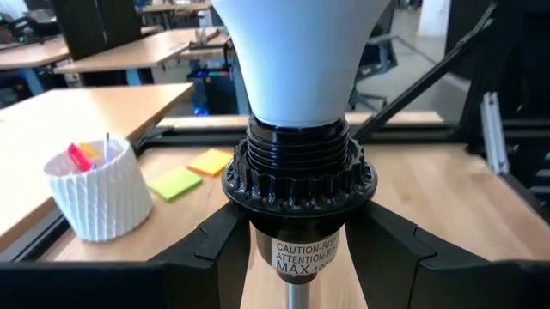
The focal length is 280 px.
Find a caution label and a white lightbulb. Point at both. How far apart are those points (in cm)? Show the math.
Caution label: at (298, 258), depth ≈ 9.5 cm
White lightbulb: at (301, 38), depth ≈ 6.2 cm
Difference across the image ≈ 6.1 cm
Depth difference = 9.5 - 6.2 = 3.3 cm
Total distance = √(difference across the image² + depth difference²) = √(6.1² + 3.3²) = 6.9 cm
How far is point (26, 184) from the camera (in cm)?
61.8
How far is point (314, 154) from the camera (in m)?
0.079
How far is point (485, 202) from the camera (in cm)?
43.2
